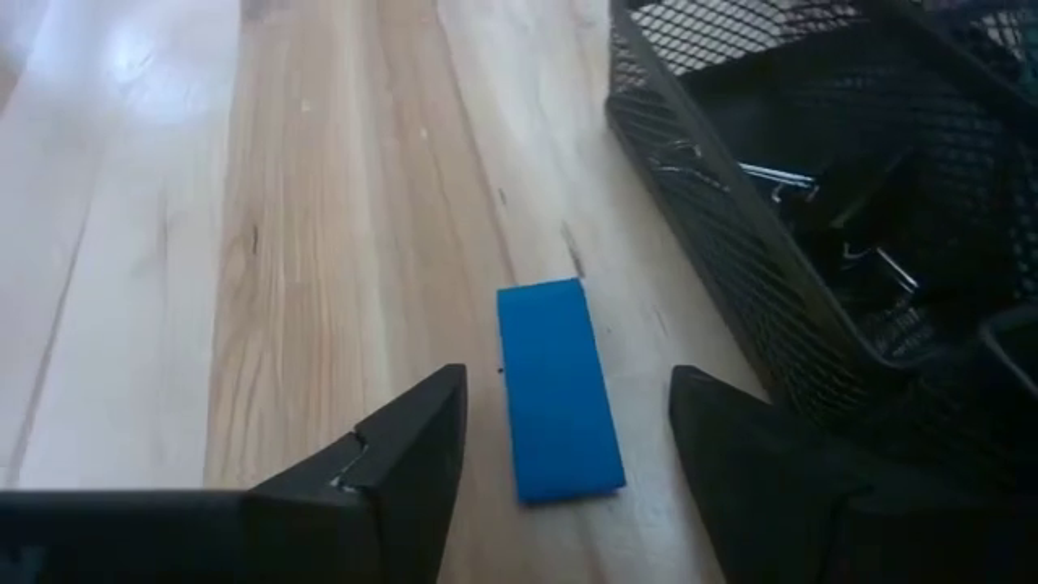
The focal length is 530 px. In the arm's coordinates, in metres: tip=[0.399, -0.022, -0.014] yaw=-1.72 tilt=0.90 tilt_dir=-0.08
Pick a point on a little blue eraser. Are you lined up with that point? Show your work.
Little blue eraser: at (555, 388)
Going straight down, the gripper lands at: (570, 384)
Error right in the picture: about -0.003 m
Error up in the picture: about -0.001 m
Picture right, in the arm's axes = (cos(yaw), sin(yaw)) = (cos(-1.72), sin(-1.72)) = (-0.149, -0.989)
Picture up, in the arm's axes = (-sin(yaw), cos(yaw)) = (0.989, -0.149)
Move = error right * picture right + error up * picture up = -0.003 * (-0.149, -0.989) + (-0.001) * (0.989, -0.149) = (-0.001, 0.003) m
New position = tip + move = (0.399, -0.022) + (-0.001, 0.003) = (0.398, -0.019) m
Distance to move = sqrt((-0.001)^2 + 0.003^2) = 0.003 m
Lined up (within 0.02 m)? 0.003 < 0.02, so yes
